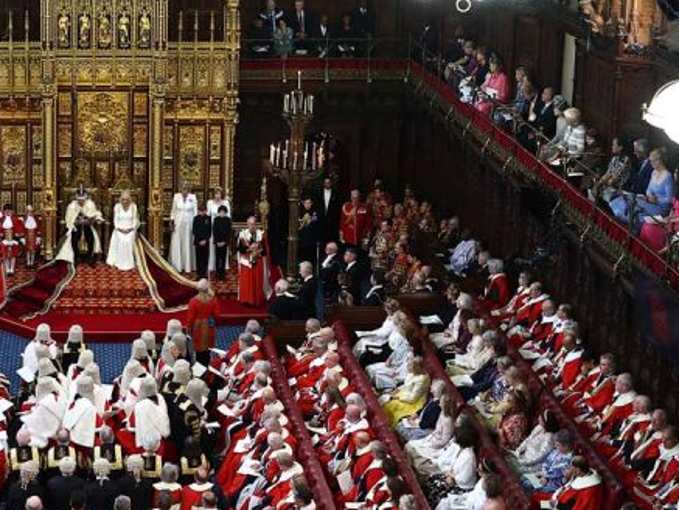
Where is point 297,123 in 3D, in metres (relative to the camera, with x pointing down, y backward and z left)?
(-2.11, -26.93, 0.67)

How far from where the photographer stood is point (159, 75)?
89.0ft

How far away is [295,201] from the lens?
87.4 feet

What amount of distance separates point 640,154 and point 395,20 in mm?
10850

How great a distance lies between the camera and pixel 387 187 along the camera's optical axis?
30.1 meters

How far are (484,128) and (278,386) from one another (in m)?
6.03

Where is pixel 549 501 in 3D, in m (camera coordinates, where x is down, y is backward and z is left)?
(2.43, -17.24, -2.04)

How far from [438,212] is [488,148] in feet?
14.0

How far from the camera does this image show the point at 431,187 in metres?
28.8

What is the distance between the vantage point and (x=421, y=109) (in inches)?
1129

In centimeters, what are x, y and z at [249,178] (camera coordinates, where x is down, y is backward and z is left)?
(-137, -2989, 160)

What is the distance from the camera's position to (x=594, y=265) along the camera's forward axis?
20249mm

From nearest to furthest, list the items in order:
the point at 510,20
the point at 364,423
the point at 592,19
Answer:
the point at 364,423
the point at 592,19
the point at 510,20

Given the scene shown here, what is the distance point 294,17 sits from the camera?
99.5ft

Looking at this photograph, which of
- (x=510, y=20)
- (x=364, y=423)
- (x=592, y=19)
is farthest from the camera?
(x=510, y=20)

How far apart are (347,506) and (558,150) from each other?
6239 mm

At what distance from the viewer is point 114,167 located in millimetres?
27435

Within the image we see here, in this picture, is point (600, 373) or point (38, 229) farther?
point (38, 229)

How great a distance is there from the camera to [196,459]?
752 inches

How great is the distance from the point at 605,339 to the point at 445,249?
5896mm

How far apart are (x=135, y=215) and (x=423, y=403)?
25.2 ft

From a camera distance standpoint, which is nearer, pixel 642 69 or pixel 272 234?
pixel 642 69

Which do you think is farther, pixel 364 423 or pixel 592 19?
pixel 592 19
